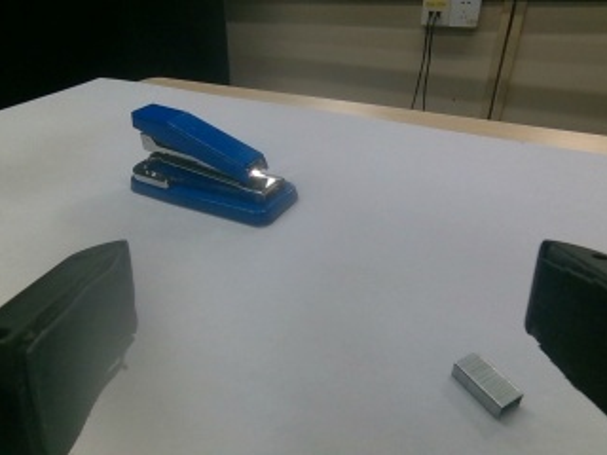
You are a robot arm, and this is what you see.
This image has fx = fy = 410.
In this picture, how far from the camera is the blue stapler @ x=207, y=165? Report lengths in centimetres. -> around 29.1 cm
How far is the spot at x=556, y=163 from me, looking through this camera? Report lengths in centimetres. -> around 32.8 cm
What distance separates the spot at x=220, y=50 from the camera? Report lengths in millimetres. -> around 1356 mm
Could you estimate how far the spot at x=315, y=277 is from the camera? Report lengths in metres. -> around 0.231 m
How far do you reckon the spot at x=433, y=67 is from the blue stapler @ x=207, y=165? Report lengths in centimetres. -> around 132.4 cm
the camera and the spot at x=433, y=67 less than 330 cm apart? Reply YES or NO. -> YES
